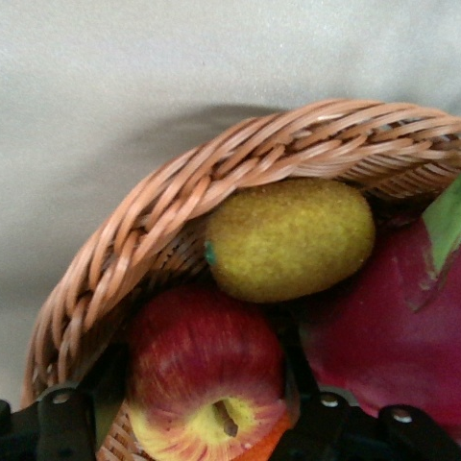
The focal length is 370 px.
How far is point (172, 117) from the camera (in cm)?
16.6
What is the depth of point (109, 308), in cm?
12.9
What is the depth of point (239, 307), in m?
0.149
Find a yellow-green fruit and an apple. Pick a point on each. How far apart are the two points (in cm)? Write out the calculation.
Yellow-green fruit: pixel (286, 239), depth ≈ 12.8 cm
Apple: pixel (207, 379), depth ≈ 13.3 cm
Difference across the image ≈ 5.7 cm
Depth difference = 13.3 − 12.8 = 0.5 cm
Straight-line distance = √(difference across the image² + depth difference²) = √(5.7² + 0.5²) = 5.7 cm
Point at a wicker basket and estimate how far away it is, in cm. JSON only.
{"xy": [400, 151], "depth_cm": 12.9}
